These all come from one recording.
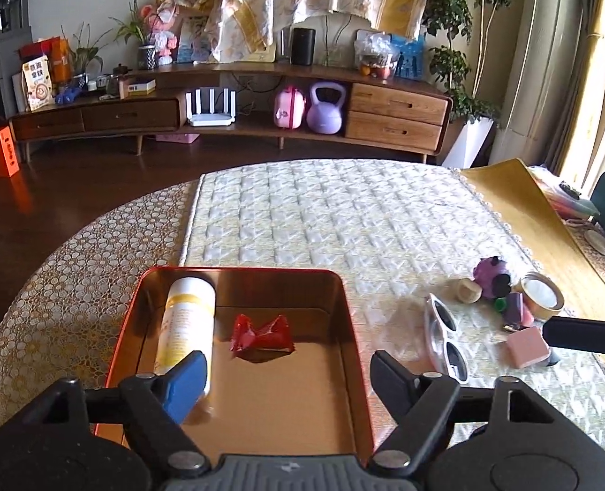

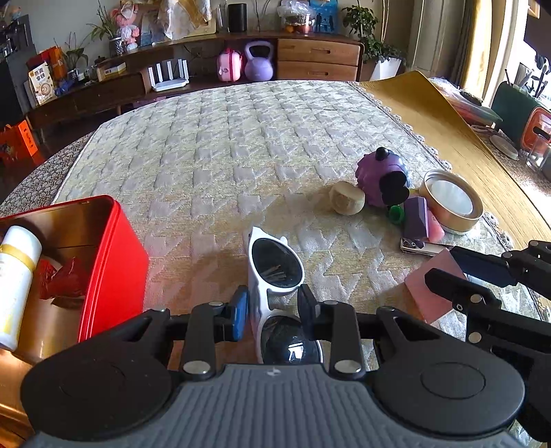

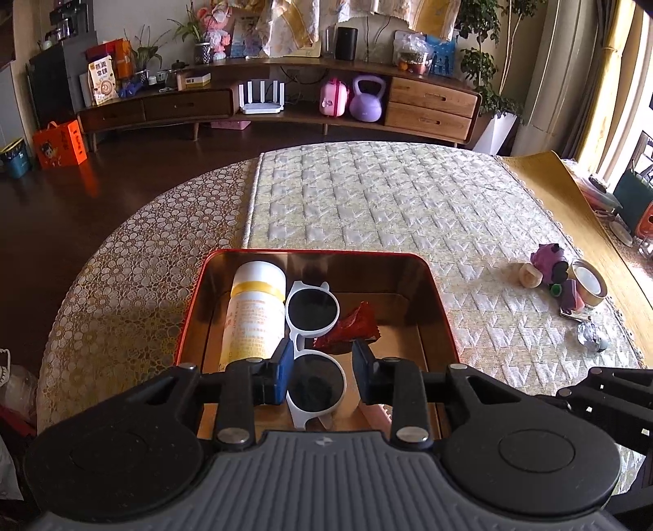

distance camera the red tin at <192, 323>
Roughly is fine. Approx. 20 centimeters.
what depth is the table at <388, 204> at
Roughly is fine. Approx. 40 centimeters.
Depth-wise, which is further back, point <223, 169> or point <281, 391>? Point <223, 169>.
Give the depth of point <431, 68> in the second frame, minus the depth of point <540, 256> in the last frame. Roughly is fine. 86 centimeters.
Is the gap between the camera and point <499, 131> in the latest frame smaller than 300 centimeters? Yes.
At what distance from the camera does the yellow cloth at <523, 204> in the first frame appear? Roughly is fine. Approx. 62 centimeters.
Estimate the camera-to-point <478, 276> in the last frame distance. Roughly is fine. Approx. 32 centimeters.
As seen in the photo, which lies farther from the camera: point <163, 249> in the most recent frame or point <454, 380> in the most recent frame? Point <163, 249> in the most recent frame.
